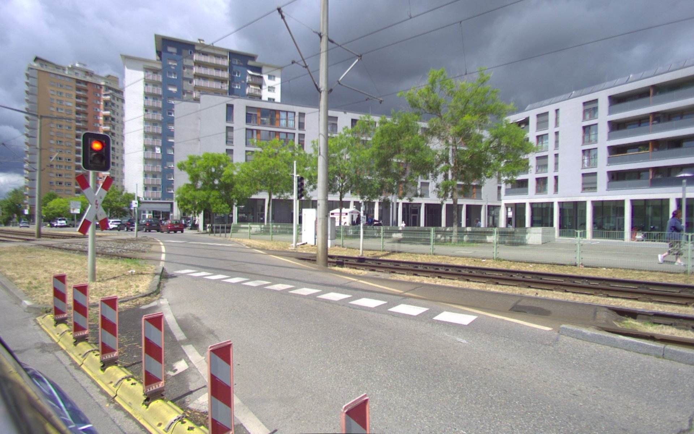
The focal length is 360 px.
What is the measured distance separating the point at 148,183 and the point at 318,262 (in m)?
77.8

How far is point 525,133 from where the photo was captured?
16634 millimetres

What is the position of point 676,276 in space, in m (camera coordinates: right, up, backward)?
(8.94, -1.56, -9.62)

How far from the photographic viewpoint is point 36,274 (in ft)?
30.3

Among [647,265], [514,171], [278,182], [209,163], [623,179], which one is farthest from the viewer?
[623,179]

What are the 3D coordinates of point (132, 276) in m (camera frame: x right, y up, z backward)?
(-5.04, -1.41, -8.68)

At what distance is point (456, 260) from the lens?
1358cm

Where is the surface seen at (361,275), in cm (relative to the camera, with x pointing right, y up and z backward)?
(57, -165, -1031)

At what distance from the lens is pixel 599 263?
1196cm

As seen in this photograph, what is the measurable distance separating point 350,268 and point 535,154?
36.7ft

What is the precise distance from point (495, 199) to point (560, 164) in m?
16.3

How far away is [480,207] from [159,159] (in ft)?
220

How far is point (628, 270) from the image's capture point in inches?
407

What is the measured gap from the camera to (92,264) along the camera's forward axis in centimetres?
1137

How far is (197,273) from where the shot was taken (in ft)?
32.7

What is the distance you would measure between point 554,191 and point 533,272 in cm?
4185

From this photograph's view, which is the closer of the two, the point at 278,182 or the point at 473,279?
the point at 473,279

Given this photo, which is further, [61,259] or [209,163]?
[209,163]

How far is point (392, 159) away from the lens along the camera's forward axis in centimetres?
1934

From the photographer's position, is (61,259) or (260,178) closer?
(61,259)

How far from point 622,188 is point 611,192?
107 centimetres

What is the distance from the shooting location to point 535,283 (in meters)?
8.41

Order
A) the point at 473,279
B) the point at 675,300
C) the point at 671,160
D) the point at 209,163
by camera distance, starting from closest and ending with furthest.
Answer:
the point at 675,300 → the point at 473,279 → the point at 209,163 → the point at 671,160
